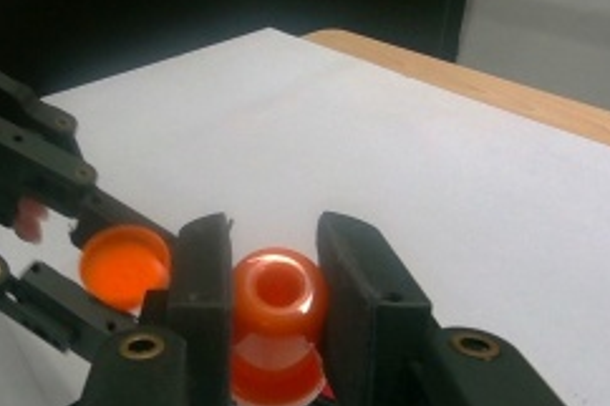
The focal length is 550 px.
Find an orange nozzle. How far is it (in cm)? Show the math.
Location: (124, 263)
Endpoints: (92, 291), (159, 237)
Size in the image = sqrt((159 - 92)^2 + (291 - 237)^2) = 86 px
Real size: about 2.5 cm
Depth = focal length * real size / size in the image = 550 * 2.5 / 86 = 16.0 cm
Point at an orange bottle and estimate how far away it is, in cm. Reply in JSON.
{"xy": [281, 286], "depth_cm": 9.6}
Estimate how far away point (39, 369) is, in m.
0.26
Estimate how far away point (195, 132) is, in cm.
43.6
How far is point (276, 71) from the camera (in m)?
0.52
